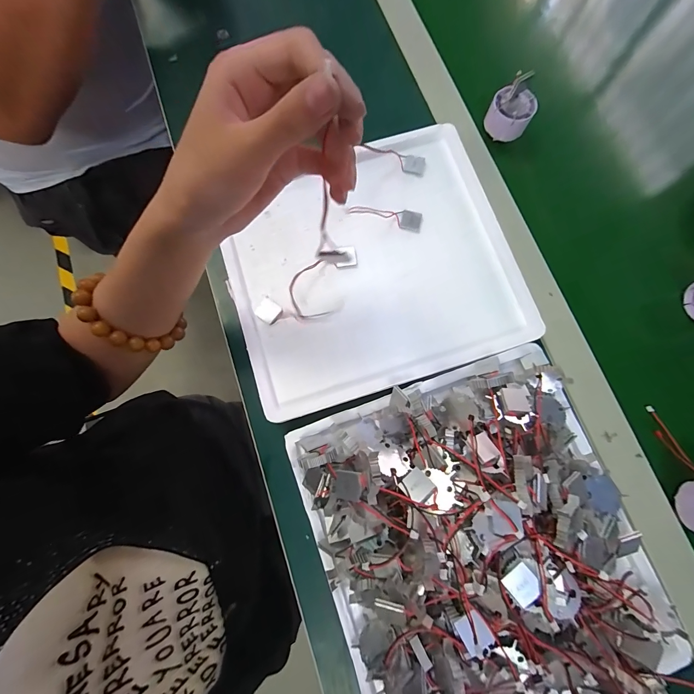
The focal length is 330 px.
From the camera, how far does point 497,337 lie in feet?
1.040

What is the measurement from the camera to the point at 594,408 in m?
0.317

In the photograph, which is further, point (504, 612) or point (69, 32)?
point (69, 32)

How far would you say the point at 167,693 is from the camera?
228 millimetres

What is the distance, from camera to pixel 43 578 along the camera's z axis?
0.186 m

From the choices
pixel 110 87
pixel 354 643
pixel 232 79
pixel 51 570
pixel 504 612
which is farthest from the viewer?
pixel 110 87

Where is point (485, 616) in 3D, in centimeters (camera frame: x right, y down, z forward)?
(9.6, 18.5, 22.8)

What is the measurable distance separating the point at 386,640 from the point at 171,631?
166 mm

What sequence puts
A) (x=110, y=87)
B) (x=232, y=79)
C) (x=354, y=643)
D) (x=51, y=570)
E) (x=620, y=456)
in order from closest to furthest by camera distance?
(x=232, y=79)
(x=51, y=570)
(x=354, y=643)
(x=620, y=456)
(x=110, y=87)

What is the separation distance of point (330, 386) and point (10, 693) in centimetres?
25.1

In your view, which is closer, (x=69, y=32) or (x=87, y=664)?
(x=87, y=664)

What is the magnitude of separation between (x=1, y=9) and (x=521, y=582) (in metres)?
0.635

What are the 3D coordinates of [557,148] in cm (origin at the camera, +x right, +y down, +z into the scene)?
(24.7, -23.2, 38.7)

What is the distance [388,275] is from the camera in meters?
0.338

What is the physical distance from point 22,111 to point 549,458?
61.0 cm

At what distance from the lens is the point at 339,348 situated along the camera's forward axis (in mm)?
324

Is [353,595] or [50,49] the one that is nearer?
[353,595]

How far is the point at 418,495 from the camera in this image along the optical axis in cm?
23.8

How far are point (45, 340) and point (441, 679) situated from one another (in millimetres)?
385

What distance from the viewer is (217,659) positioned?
264 millimetres

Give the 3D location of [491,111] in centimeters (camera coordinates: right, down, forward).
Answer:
(16.0, -26.0, 36.5)

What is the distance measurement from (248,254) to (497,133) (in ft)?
1.024

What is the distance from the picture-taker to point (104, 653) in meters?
0.211
